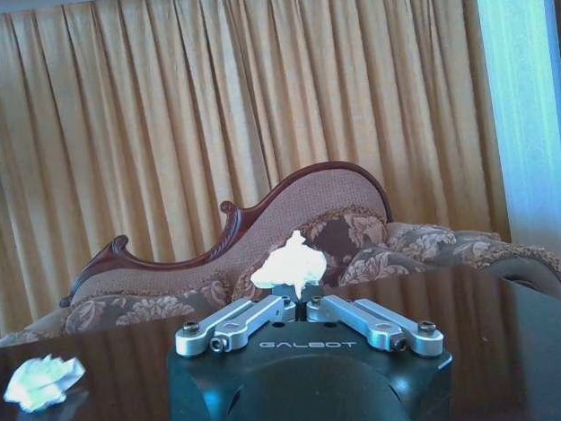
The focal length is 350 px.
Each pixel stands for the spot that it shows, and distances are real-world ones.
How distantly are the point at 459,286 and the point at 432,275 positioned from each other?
0.06 metres

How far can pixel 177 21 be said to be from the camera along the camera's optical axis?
2.18m

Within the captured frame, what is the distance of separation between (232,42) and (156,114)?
650mm

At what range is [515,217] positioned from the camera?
73.94 inches

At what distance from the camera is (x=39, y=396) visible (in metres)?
0.36

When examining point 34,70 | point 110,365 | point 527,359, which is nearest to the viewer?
point 527,359

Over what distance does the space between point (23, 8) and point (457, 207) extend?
3007 mm

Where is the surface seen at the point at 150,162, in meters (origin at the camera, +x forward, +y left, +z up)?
(2.220, 0.823, 0.308)

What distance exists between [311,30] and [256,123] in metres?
0.70

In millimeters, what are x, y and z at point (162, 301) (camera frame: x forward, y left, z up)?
(1511, 510, -392)

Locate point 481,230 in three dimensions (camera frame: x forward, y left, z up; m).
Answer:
(2.318, -1.335, -0.131)

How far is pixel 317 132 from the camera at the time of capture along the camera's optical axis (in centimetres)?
226.4

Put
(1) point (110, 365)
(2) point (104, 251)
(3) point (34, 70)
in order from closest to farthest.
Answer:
(1) point (110, 365) < (2) point (104, 251) < (3) point (34, 70)

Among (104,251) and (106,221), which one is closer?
(104,251)

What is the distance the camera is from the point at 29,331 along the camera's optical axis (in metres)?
1.41

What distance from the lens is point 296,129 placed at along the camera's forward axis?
7.525ft

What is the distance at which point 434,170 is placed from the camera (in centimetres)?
227.4

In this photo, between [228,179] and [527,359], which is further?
[228,179]

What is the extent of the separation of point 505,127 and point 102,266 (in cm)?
217.5

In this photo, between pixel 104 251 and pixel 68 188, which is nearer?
pixel 104 251

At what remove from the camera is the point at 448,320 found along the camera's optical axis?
1.385 feet

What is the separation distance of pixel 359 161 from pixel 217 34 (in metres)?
1.20

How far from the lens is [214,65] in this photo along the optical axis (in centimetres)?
218.1
